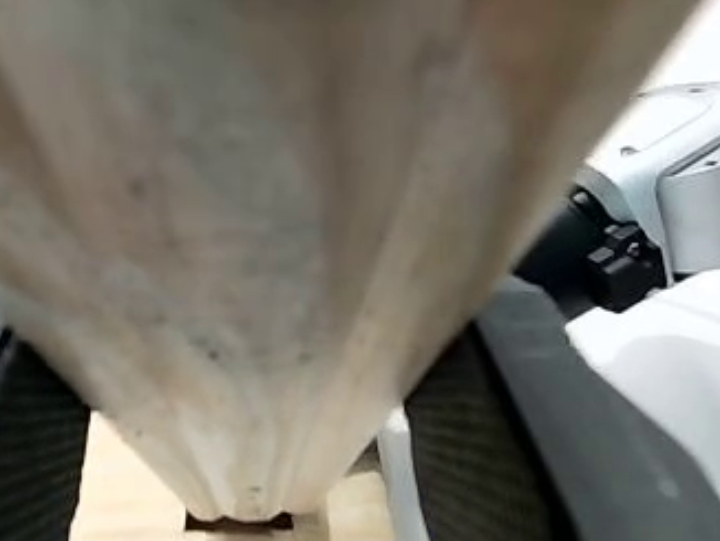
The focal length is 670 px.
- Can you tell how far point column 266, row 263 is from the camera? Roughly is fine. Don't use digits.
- six centimetres
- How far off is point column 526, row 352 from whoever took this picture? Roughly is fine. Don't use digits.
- seven centimetres
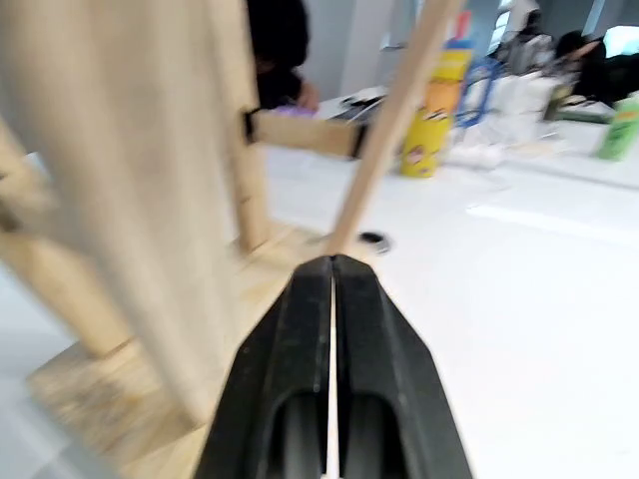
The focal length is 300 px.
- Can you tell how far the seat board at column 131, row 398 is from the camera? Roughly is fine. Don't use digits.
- eighteen centimetres
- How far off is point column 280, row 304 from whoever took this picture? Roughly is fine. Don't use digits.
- seven centimetres
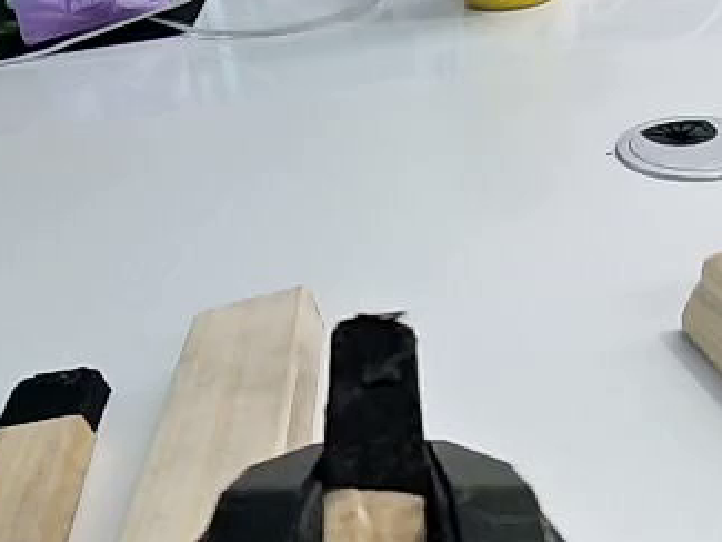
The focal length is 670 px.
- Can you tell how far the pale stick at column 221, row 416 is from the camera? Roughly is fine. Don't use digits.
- sixteen centimetres
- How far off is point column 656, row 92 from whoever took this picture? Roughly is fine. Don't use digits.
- thirty-four centimetres
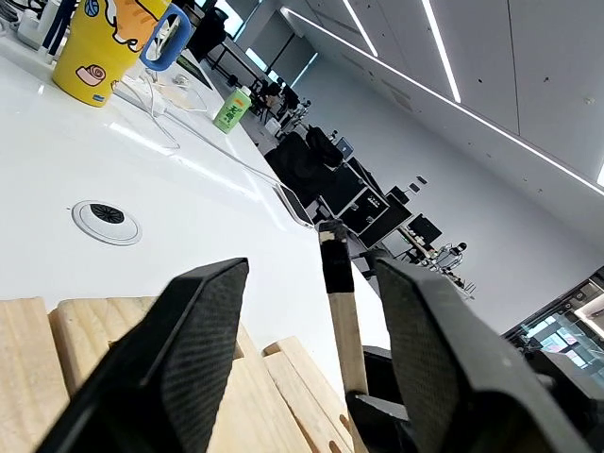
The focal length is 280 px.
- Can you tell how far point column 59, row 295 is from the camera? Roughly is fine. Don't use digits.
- twenty centimetres
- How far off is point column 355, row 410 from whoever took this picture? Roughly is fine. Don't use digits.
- thirteen centimetres
